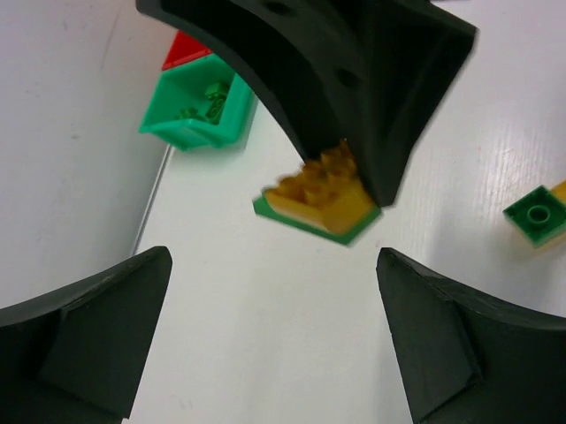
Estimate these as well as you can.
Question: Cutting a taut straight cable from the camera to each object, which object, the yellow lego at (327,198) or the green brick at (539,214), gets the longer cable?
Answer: the green brick

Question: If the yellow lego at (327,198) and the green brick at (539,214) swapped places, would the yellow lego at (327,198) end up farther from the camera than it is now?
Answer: yes

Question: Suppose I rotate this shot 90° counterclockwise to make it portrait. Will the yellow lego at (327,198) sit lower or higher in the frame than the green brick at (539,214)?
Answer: lower

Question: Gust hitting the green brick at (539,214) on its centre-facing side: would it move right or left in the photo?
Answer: right

